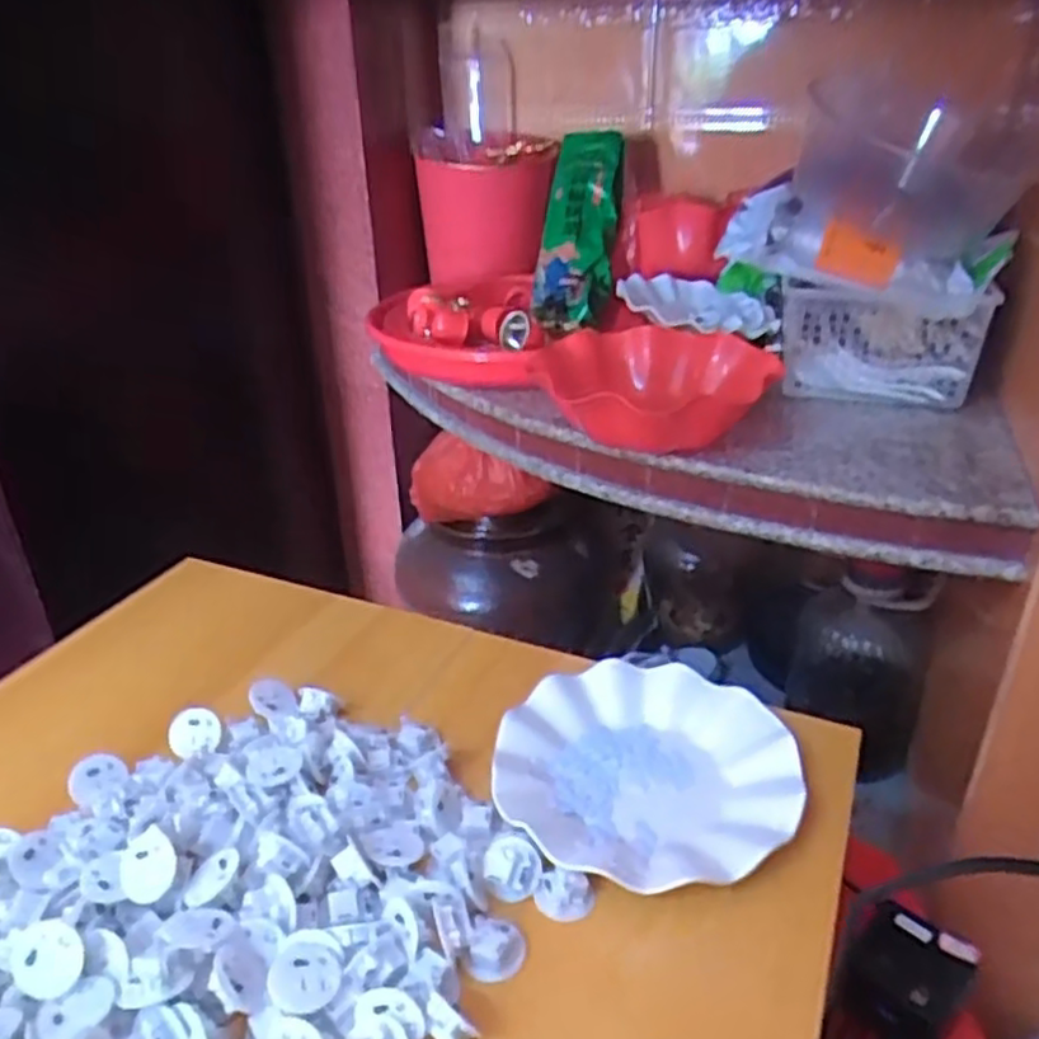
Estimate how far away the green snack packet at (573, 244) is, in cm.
105.2
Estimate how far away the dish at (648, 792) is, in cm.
54.1
